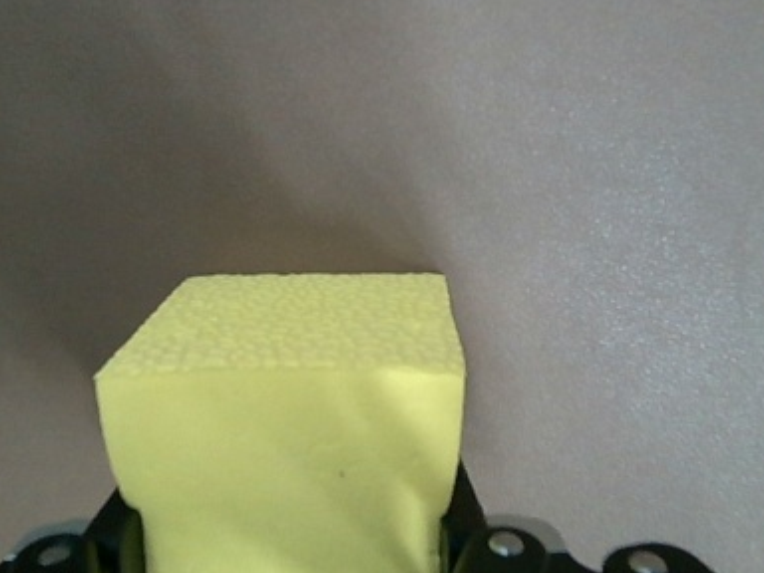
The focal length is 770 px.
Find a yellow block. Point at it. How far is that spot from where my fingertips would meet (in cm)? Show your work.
Where the fingertips would meet: pixel (302, 474), depth ~ 16.4 cm
Yellow block: pixel (283, 410), depth ~ 11.4 cm
Ahead = object depth - fingertip depth = 11.4 - 16.4 = -5.0 cm
Right of the fingertips ~ 0.1 cm
Down from the fingertips ~ -2.8 cm
Straight-line distance = sqrt(ahead**2 + right**2 + down**2) = sqrt((-5.0)**2 + 0.1**2 + (-2.8)**2) = 5.7 cm
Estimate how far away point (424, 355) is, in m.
0.120
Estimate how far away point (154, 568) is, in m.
0.122
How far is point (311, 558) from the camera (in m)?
0.120
